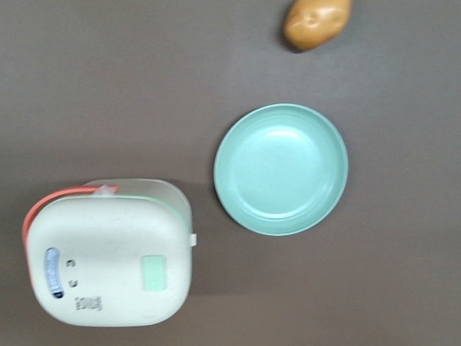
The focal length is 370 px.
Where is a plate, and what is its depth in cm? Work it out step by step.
Pixel: (282, 163)
Edges: (214, 169), (347, 169)
Apparent span = 347 - 214 = 133 px
Real span ≈ 20.0 cm
Depth = focal length × real span / apparent span = 370 × 20.0 / 133 = 55.6 cm
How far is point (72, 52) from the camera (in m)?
0.519
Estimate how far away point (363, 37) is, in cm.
52.0
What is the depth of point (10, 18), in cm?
50.4
